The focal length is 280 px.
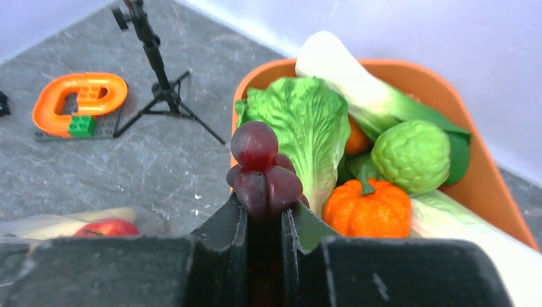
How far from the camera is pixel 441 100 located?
1.138 feet

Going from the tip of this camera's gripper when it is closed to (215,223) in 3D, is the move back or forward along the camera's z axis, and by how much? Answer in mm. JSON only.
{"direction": "back", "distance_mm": 62}

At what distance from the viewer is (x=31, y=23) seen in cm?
61.2

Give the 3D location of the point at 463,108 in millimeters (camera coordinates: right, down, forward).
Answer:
(228, -54, 323)

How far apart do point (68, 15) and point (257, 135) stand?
2.603 feet

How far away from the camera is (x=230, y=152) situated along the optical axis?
46.9 cm

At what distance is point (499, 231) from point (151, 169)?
446 millimetres

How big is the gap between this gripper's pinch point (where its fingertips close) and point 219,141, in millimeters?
338

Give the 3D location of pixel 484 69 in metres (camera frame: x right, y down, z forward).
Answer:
(0.327, -0.129, 0.417)

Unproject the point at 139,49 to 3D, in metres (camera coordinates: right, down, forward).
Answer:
(-0.275, -0.222, 0.582)

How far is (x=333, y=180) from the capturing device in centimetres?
29.2

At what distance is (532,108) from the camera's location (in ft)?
1.364

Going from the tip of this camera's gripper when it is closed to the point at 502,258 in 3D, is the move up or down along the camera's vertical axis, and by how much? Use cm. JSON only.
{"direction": "down", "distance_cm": 6.6}

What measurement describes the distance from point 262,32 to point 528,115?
506 mm

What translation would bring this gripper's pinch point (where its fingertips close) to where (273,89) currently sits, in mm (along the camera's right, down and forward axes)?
(5, -76, 104)

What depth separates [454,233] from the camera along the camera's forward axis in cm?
24.6

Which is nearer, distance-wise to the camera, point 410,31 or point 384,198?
point 384,198

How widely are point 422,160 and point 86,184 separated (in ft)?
1.516

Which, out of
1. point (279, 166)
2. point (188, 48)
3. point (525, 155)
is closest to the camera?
point (279, 166)

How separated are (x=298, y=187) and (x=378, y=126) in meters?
0.242

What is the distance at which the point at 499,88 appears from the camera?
0.423 m

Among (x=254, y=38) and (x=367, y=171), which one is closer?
(x=367, y=171)

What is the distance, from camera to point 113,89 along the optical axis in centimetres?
49.0

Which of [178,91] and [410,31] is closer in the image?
[410,31]

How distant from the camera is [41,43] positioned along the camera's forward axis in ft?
1.890

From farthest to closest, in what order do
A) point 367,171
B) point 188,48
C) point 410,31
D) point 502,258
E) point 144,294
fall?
point 188,48, point 410,31, point 367,171, point 502,258, point 144,294

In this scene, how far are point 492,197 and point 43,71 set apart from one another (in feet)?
2.461
